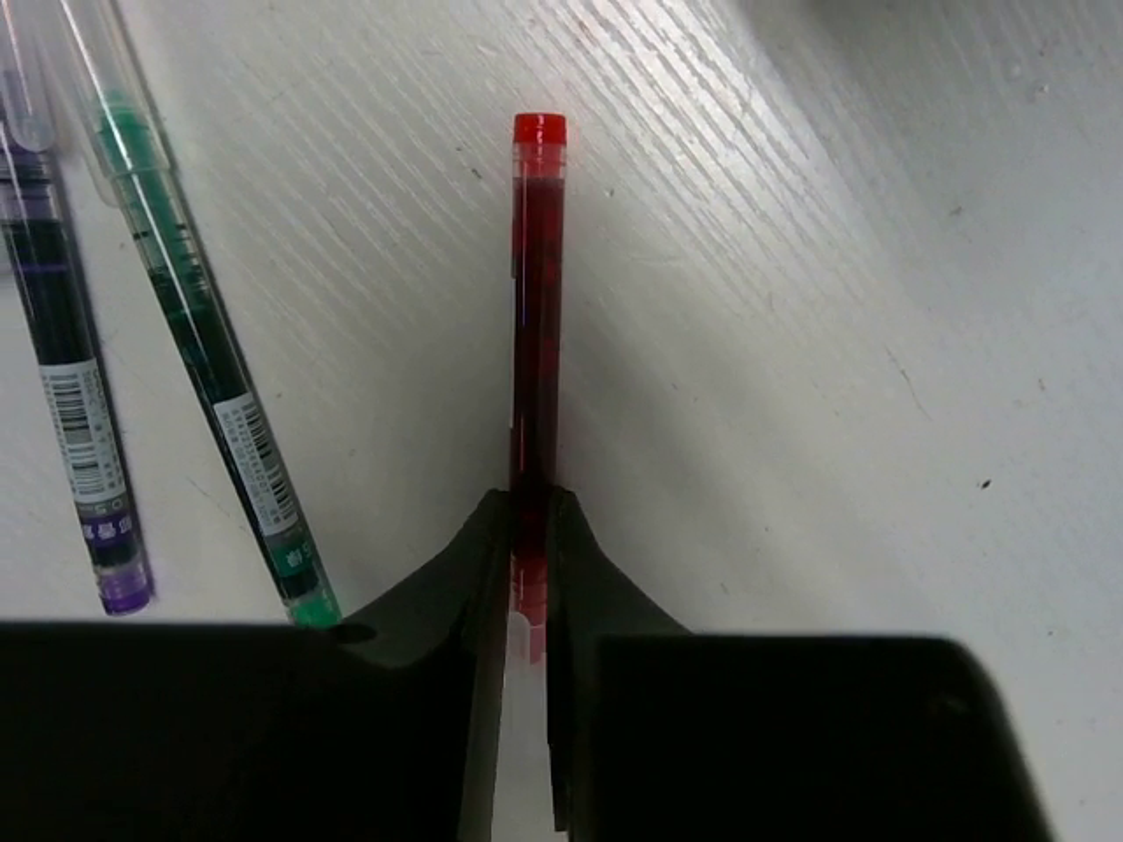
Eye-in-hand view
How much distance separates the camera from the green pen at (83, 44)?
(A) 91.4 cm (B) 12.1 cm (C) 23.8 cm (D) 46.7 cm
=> B
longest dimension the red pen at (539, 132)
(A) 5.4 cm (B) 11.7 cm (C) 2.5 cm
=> B
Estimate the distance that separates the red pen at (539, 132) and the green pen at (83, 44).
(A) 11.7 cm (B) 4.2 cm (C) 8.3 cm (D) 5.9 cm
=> C
